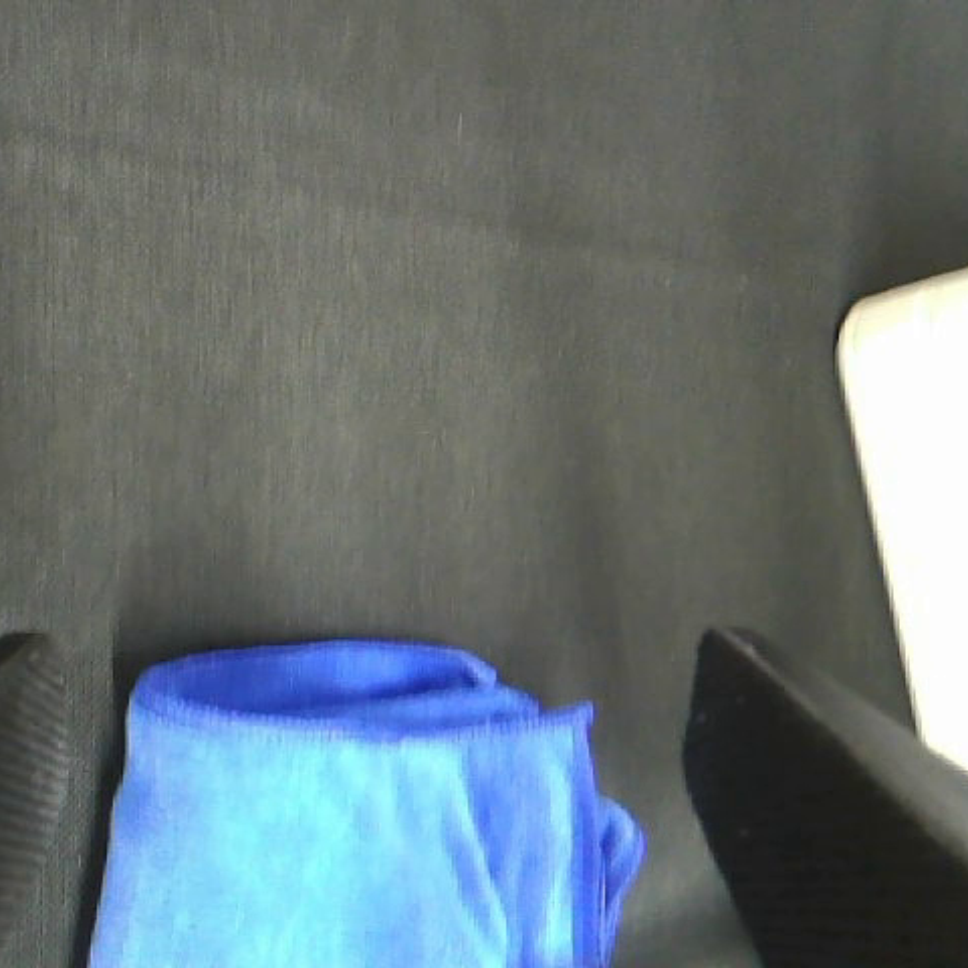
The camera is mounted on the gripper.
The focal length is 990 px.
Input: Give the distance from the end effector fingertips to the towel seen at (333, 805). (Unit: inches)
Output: 7
